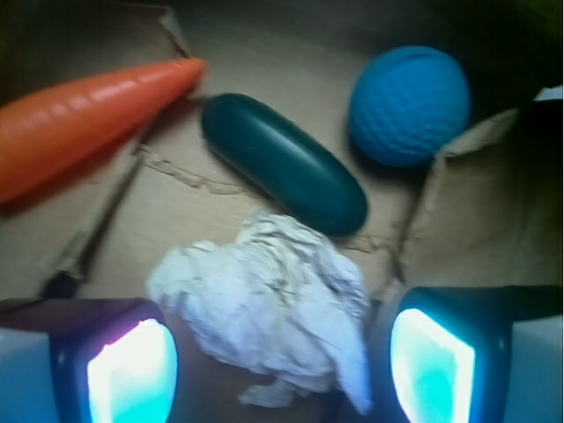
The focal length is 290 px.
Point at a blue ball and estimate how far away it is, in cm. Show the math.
Pixel: (410, 106)
Endpoints: (358, 146), (457, 63)
Size in pixels = sqrt((457 - 358)^2 + (146 - 63)^2) = 129 px
True size ≈ 3.9 cm
Depth = focal length * true size / size in pixels = 290 * 3.9 / 129 = 8.8 cm
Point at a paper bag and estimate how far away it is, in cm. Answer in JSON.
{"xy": [176, 211], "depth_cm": 10.8}
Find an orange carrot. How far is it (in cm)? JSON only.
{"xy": [85, 119], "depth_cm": 9.2}
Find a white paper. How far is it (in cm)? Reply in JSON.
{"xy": [269, 304], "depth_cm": 7.3}
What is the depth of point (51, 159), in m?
0.093
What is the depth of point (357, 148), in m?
0.115
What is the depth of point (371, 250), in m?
0.109
